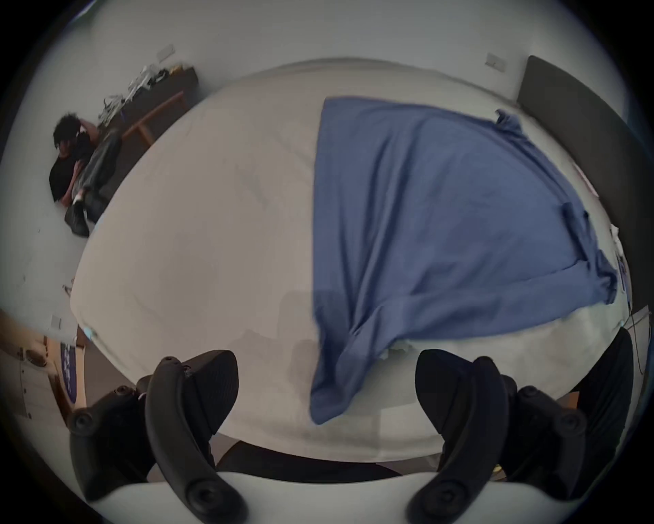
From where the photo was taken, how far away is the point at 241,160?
26.0 cm

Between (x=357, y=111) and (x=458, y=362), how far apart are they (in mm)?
428

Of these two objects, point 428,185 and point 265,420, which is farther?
point 428,185

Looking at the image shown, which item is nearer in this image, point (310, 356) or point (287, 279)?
point (310, 356)

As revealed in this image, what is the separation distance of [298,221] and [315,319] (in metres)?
0.100

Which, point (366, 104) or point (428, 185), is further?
point (366, 104)

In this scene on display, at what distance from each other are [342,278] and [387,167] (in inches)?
6.37

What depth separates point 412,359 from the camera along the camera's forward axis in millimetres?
133

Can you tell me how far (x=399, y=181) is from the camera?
8.09 inches

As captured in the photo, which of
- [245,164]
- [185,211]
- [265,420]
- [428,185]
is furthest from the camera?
[245,164]

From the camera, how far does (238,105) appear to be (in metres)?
0.422

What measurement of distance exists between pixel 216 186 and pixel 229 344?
0.219 metres

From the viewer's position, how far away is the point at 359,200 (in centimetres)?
20.1

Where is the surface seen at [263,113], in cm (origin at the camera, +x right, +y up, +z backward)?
(-14.8, 34.7, -34.7)

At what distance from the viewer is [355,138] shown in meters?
0.259

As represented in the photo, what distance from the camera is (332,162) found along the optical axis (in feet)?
0.766

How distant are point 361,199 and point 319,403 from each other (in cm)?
19.7

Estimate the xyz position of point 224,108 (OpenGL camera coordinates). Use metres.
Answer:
(-0.330, 0.495, -0.433)

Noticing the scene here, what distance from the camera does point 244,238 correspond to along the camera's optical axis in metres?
0.192

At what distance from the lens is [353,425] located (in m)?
0.115

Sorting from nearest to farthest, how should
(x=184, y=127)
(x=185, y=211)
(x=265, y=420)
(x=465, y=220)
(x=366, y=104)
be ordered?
(x=265, y=420), (x=465, y=220), (x=185, y=211), (x=366, y=104), (x=184, y=127)

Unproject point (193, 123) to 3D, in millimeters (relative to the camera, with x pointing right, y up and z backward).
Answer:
(-445, 462, -428)

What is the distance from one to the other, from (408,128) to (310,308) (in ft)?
1.067
